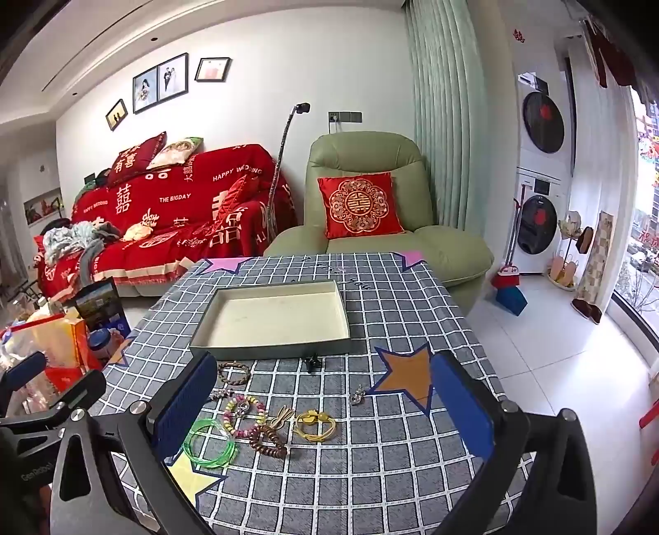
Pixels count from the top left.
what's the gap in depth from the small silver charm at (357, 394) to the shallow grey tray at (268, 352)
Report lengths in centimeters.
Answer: ~6.1 centimetres.
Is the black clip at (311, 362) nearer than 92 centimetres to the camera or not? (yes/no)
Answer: Yes.
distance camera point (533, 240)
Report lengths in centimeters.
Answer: ~148.1 centimetres.
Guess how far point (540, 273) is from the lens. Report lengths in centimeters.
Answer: ~165.9 centimetres.
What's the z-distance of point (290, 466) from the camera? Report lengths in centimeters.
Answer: ~24.7 centimetres.
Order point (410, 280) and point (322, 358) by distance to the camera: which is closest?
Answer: Point (322, 358).
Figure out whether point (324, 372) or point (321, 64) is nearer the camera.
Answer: Point (324, 372).
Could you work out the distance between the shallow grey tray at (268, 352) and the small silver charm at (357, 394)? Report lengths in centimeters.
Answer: ~16.1 centimetres.
